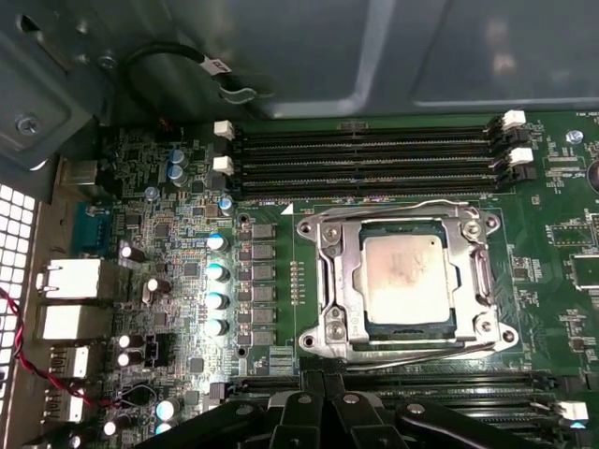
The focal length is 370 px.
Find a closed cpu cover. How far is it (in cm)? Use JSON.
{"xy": [339, 276], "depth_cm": 17.8}
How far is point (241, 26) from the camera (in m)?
0.148
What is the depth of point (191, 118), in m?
0.204
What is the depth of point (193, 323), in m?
0.181
